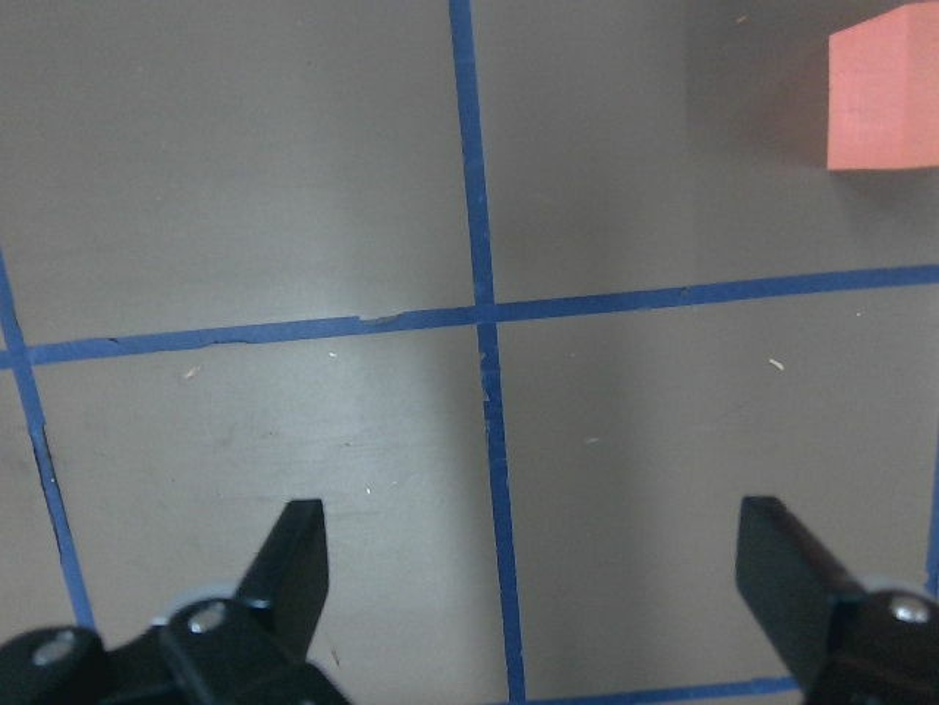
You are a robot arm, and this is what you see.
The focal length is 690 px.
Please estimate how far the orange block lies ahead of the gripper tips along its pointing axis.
15.5 cm
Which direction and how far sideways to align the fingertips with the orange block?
15.1 cm to the right
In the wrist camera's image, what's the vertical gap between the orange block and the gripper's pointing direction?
13.0 cm up
